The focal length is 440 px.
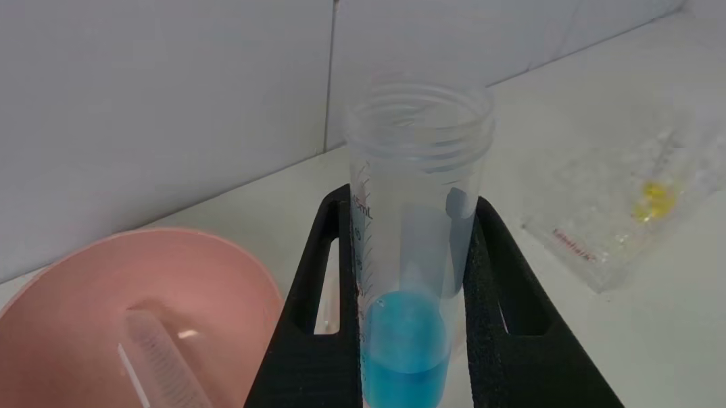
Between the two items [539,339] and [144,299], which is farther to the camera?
[144,299]

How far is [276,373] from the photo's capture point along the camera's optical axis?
0.072m

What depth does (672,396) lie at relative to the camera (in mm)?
317

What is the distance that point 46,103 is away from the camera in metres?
0.250

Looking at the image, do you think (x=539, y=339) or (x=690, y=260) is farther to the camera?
(x=690, y=260)

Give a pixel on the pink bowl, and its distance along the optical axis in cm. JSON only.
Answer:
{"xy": [73, 293], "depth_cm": 25.8}

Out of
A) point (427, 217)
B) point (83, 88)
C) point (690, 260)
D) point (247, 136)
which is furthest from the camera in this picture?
point (690, 260)

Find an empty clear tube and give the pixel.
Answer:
[169, 381]

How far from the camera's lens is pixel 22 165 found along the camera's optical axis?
0.868 ft

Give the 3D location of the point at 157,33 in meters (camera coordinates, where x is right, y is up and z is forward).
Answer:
(-0.123, 0.102, 0.263)

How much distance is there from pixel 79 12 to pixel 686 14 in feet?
3.121

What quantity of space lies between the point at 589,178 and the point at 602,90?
0.193 metres

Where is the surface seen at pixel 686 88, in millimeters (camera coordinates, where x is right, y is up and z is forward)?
(461, 165, 616)

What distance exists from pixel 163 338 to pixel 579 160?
0.442 meters

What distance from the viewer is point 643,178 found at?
47.5 centimetres

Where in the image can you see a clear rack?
(587, 219)

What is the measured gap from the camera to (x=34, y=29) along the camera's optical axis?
223mm

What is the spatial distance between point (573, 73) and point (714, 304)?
13.86 inches

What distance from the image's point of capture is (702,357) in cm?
34.1

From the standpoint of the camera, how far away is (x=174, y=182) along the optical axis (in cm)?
35.2
